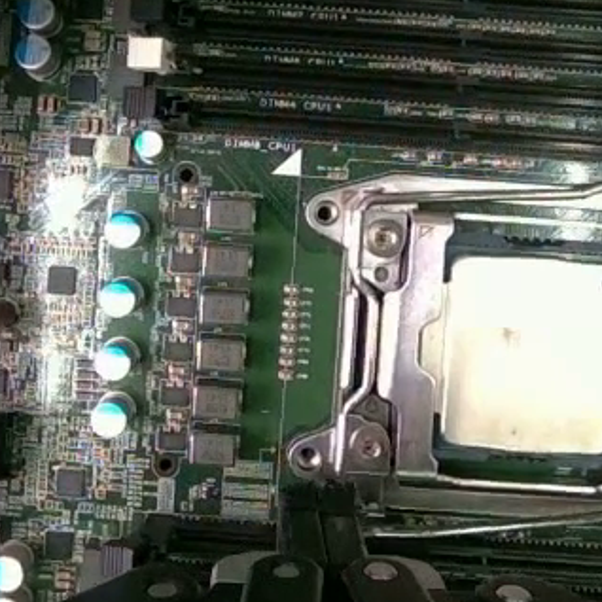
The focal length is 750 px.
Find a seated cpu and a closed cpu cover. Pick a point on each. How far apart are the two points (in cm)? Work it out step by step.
Seated cpu: at (532, 358), depth ≈ 16.2 cm
Closed cpu cover: at (385, 341), depth ≈ 16.5 cm
Difference in the image plane ≈ 3.2 cm
Depth difference = 16.5 − 16.2 = 0.3 cm
Total distance = √(difference in the image plane² + depth difference²) = √(3.2² + 0.3²) = 3.2 cm
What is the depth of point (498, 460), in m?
0.17
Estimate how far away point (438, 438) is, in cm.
16.4
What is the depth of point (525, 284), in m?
0.16
